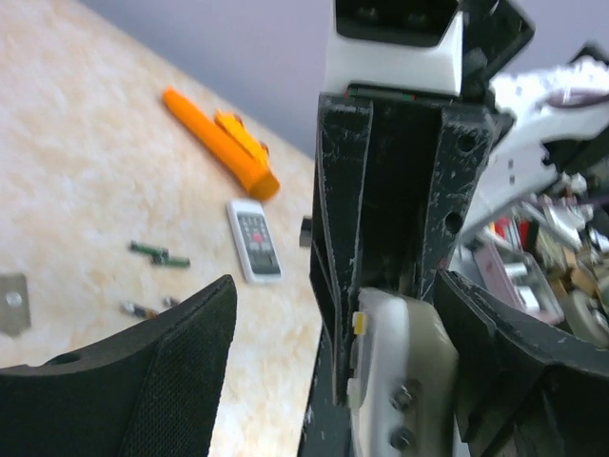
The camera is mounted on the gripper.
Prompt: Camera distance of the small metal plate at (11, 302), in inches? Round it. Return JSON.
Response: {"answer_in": 16}

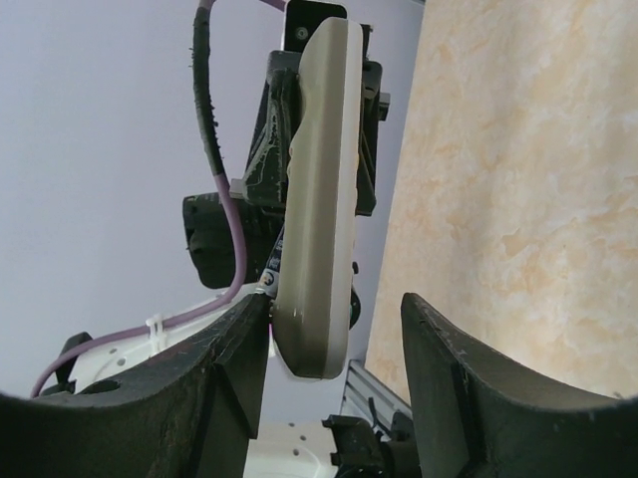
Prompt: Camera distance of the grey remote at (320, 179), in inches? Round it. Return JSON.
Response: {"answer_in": 5}

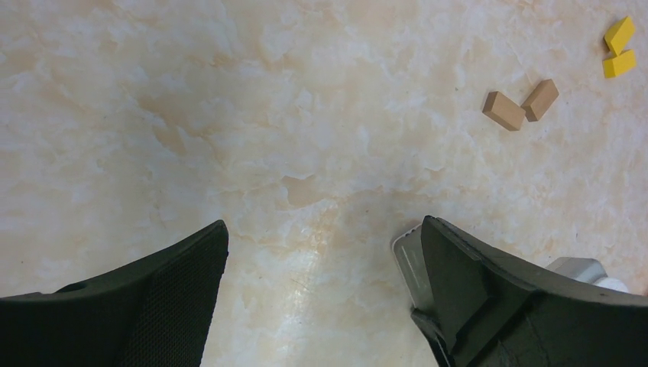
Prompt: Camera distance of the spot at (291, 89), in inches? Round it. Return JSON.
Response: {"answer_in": 11}

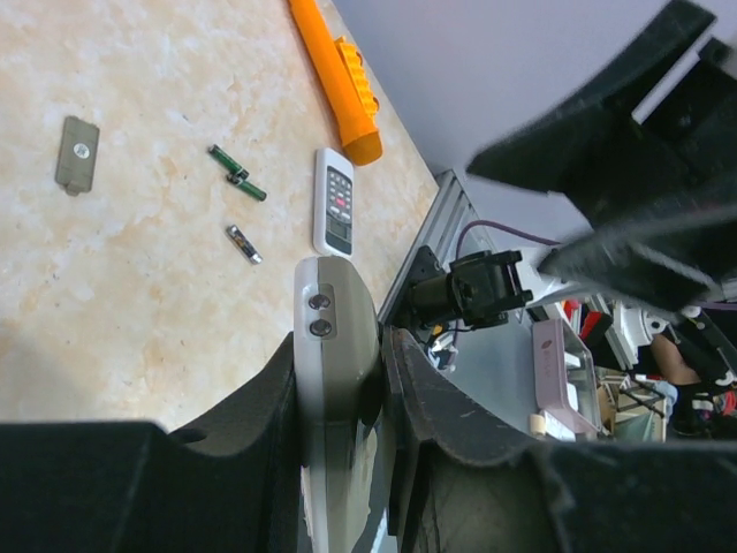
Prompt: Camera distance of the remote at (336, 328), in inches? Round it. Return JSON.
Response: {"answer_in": 5}

